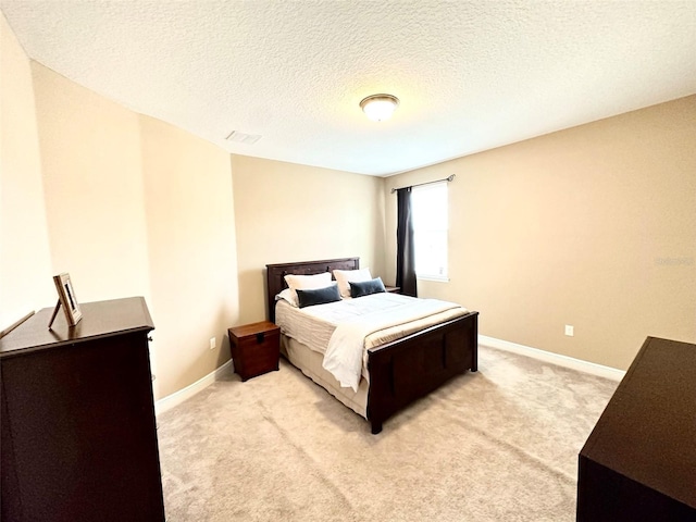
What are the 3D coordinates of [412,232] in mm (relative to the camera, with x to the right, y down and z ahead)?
(1044, -465, 4598)

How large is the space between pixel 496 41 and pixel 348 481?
2.70 m

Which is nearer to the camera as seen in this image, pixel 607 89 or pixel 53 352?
pixel 53 352

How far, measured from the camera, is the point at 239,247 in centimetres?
351

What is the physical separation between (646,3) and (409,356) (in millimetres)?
2455

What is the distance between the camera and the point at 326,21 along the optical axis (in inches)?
56.6

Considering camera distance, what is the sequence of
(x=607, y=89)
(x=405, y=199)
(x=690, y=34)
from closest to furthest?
(x=690, y=34) < (x=607, y=89) < (x=405, y=199)

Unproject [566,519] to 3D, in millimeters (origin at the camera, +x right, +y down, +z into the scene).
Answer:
(1106, 1310, 1444)

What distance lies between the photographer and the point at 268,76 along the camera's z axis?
6.19 feet

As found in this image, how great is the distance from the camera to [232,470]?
5.98ft

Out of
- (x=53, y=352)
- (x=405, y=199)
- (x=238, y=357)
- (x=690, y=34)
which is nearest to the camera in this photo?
(x=53, y=352)

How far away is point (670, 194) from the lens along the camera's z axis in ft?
8.14

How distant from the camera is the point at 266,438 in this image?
6.90 ft

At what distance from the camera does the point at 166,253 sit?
2527 mm

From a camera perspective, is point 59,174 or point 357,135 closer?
point 59,174

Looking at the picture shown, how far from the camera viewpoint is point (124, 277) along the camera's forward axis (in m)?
2.17

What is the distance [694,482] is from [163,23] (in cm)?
248

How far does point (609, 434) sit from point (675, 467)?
126 mm

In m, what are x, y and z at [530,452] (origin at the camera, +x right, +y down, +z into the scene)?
(1.21, 1.27, 1.89)

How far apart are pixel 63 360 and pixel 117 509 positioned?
62 cm

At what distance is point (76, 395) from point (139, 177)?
1.90m

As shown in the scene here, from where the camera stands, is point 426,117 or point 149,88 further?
point 426,117

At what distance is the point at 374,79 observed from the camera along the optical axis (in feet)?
6.43
